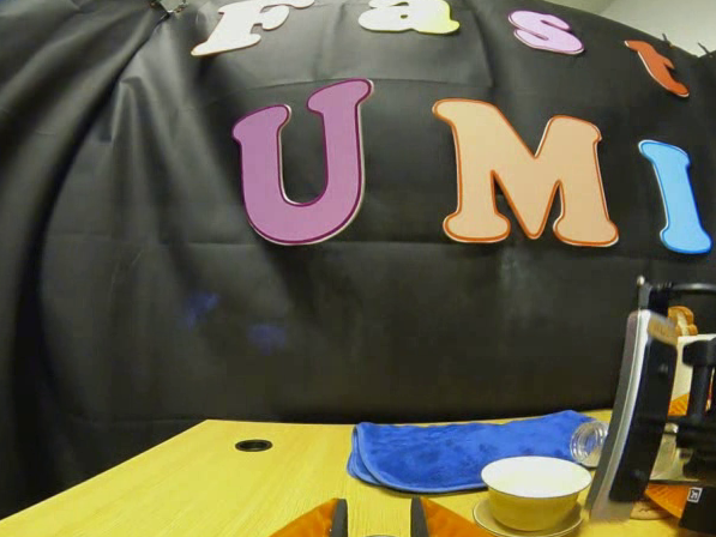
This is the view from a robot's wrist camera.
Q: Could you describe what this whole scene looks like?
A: A light wooden table stands in front of a black cloth backdrop decorated with large colourful letters. On the table are a blue cloth, a pale cup on a saucer and a clear glass container lying on its side. Gripper fingers show at the bottom edge, and some dark equipment stands on the right.
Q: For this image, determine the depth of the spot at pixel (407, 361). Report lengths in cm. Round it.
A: 60 centimetres
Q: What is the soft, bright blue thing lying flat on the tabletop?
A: A folded blue towel
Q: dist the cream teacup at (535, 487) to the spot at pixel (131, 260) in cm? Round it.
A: 71 centimetres
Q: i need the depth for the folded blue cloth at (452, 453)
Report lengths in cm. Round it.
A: 36 centimetres
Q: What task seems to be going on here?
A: Possibly handling a cup and saucer
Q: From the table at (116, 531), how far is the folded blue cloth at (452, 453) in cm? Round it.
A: 35 centimetres
